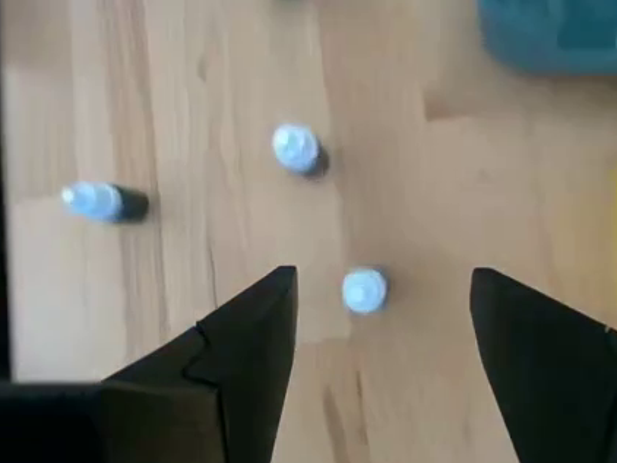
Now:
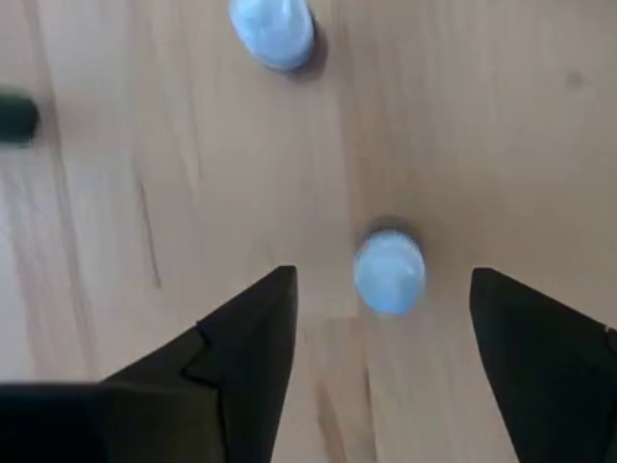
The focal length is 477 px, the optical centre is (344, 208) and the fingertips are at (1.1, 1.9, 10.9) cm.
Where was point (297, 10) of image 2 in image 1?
[308, 140]
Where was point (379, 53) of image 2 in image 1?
[361, 164]
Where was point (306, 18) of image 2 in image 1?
[314, 144]
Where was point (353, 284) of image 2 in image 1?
[346, 313]
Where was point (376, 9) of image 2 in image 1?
[359, 138]
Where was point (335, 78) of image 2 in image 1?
[335, 179]
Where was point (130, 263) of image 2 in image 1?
[200, 303]
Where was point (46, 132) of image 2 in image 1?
[152, 216]
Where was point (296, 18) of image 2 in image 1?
[307, 144]
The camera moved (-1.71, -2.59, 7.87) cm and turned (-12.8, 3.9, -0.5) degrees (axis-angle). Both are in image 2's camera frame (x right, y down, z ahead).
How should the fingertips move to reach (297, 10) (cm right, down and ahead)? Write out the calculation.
Same point in image 1: (308, 140)
Lens distortion: small
Corrected for the turn = (308, 140) rotated by (12.8, -3.9, 0.5) degrees = (273, 24)
Disparity in x = 273 - 297 = -24 px
Pixels from centre = 273 - 344 = -71 px
Depth = (focal length * move right - pixels from centre * move ahead) / disparity = (477 * (-1.71) - (-71) * 7.87) / (-24) = (-815.67 - (-558.77)) / (-24) = -256.9 / (-24) = 10.7 cm
Right of the camera = (x - centre x) * depth / focal length = (297 - 344) * 10.7 / 477 = -1.1 cm
Down from the camera = (y - centre y) * depth / focal length = (10 - 208) * 10.7 / 477 = -4.4 cm
From the fingertips = (right, down, depth) - fingertips = (-1.1, -4.4, 10.7) - (1.1, 1.9, 10.9) = (-2.2, -6.3, -0.2) cm
Between the fingers? no
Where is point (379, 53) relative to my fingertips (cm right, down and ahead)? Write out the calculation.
Same point in image 1: (361, 164)
Lens distortion: small
Corrected for the turn = (361, 164) rotated by (12.8, -3.9, 0.5) degrees = (329, 52)
Disparity in x = 329 - 379 = -50 px
Pixels from centre = 329 - 344 = -15 px
Depth = (focal length * move right - pixels from centre * move ahead) / disparity = (477 * (-1.71) - (-15) * 7.87) / (-50) = (-815.67 - (-118.05)) / (-50) = -697.62 / (-50) = 14.0 cm
Right of the camera = (x - centre x) * depth / focal length = (379 - 344) * 14.0 / 477 = 1.0 cm
Down from the camera = (y - centre y) * depth / focal length = (53 - 208) * 14.0 / 477 = -4.5 cm
From the fingertips = (right, down, depth) - fingertips = (1.0, -4.5, 14.0) - (1.1, 1.9, 10.9) = (-0.1, -6.4, 3.1) cm
Between the fingers? no
